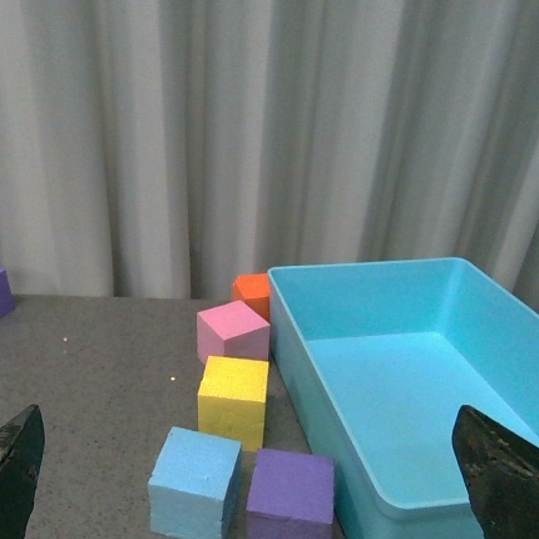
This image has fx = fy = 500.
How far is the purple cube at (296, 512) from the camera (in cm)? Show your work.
Actual span ~ 5.8 cm
Opposite edges: (246, 510), (332, 514)
Apparent span = sqrt((332 - 246)**2 + (514 - 510)**2) = 86 px
Distance = focal length * actual span / apparent span = 500 * 5.8 / 86 = 33.7 cm
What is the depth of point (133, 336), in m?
0.626
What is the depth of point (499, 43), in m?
0.536
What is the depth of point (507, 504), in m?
0.083
